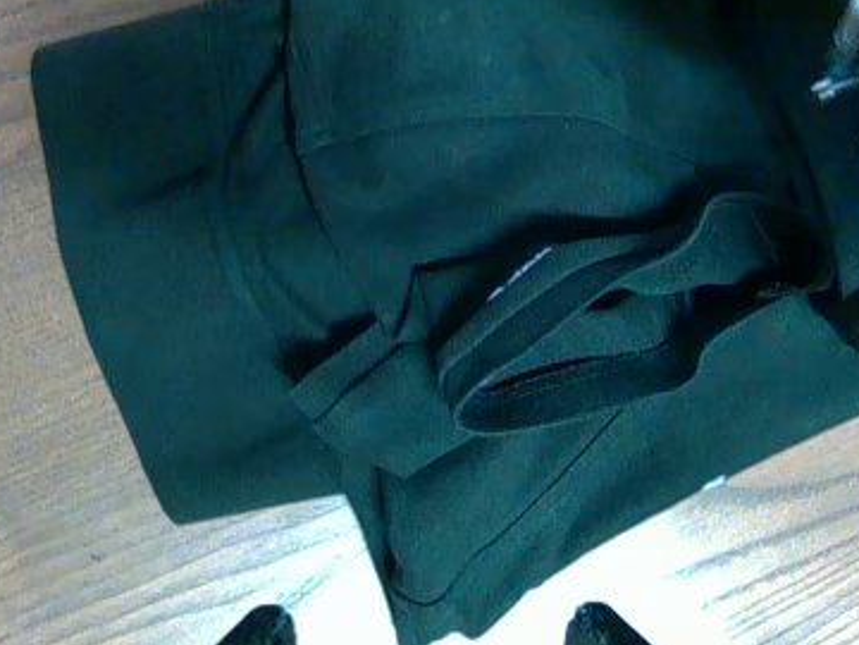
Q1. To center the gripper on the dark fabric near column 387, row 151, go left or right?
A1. left

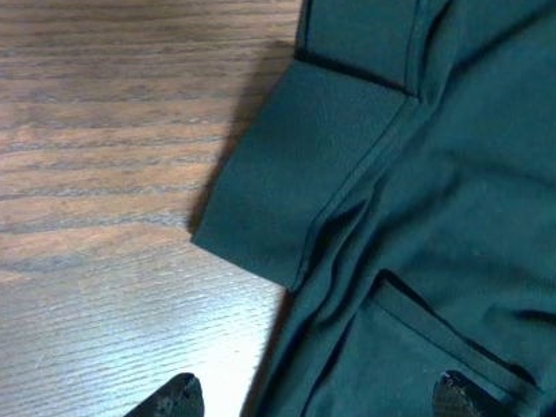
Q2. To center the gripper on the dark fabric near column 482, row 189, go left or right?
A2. right

